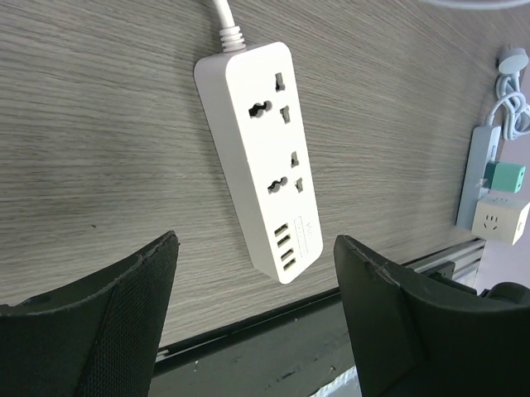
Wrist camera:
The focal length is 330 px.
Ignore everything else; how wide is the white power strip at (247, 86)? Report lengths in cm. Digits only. 6
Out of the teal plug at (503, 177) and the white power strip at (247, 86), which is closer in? white power strip
